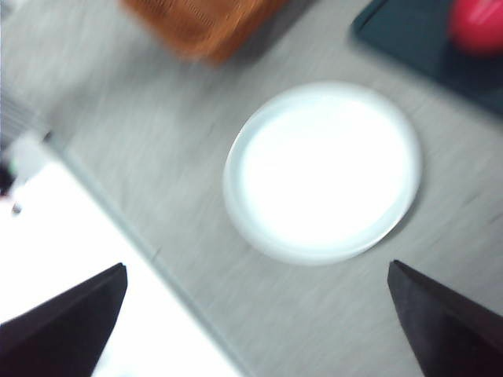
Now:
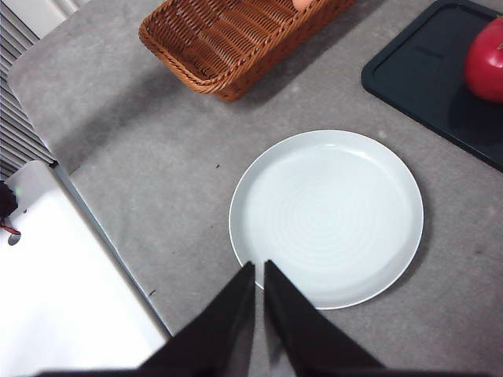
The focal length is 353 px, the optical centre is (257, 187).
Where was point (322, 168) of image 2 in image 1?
[316, 125]
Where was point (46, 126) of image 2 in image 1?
[37, 95]
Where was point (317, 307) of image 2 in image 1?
[314, 259]
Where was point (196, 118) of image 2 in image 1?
[187, 79]
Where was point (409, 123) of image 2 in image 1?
[403, 74]
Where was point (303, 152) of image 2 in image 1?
[297, 109]
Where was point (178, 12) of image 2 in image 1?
out of view
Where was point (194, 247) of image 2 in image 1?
[194, 208]
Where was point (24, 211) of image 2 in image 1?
[25, 180]
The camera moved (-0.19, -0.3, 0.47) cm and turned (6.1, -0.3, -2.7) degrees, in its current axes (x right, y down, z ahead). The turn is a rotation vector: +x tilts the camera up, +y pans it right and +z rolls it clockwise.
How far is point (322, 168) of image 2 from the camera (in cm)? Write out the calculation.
Match in image 1: (316, 125)
Lens distortion: small
Without the rotation = (316, 125) rotated by (-6.1, 0.3, 2.7) degrees = (319, 166)
Parallax in x = 319 - 322 = -3 px, too small to triangulate
Depth by eye ≈ 37.9 cm
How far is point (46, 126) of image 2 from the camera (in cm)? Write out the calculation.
Match in image 1: (37, 95)
Lens distortion: small
Without the rotation = (37, 95) rotated by (-6.1, 0.3, 2.7) degrees = (48, 125)
Parallax in x = 48 - 46 = 2 px, too small to triangulate
Depth by eye ≈ 54.3 cm
